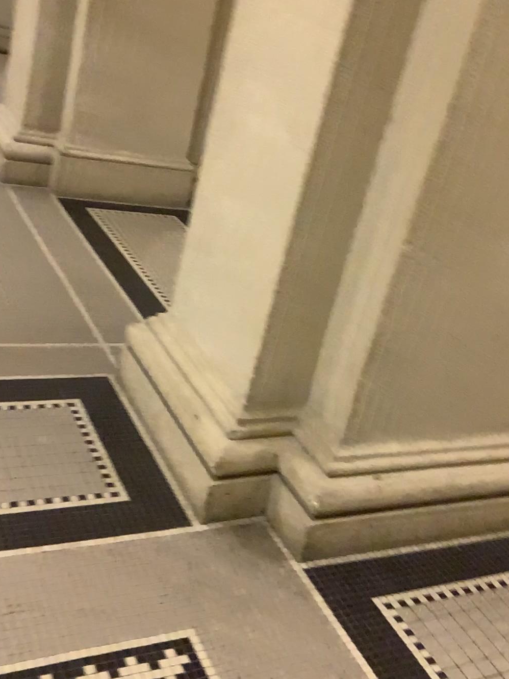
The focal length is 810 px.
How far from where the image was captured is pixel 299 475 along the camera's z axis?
6.46ft

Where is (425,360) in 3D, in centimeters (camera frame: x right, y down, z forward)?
(42, 5, 199)

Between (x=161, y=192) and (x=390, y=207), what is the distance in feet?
8.68

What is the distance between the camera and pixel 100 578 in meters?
1.77

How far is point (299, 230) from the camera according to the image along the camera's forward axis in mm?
1851

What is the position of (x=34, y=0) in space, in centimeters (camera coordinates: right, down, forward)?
(-107, -164, 389)

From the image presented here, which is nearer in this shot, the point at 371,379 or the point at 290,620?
the point at 290,620

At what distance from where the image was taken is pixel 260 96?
6.39ft

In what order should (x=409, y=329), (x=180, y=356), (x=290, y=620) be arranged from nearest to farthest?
1. (x=290, y=620)
2. (x=409, y=329)
3. (x=180, y=356)

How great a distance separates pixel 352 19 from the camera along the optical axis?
5.44 ft

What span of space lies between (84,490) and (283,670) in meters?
0.66

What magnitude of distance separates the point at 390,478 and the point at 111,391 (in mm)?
897

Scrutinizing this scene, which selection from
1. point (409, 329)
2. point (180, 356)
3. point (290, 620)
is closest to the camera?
point (290, 620)

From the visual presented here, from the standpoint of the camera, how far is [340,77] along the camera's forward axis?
1717 mm

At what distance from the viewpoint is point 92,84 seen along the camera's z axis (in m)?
3.95

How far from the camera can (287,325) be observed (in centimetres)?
197

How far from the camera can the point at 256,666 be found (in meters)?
1.65

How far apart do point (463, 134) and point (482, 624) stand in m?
1.12

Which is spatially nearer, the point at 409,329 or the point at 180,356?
the point at 409,329

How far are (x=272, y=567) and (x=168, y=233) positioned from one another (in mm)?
2295

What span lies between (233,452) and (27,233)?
1912 mm

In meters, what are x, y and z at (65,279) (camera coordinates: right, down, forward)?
(-0.73, -0.23, 3.14)
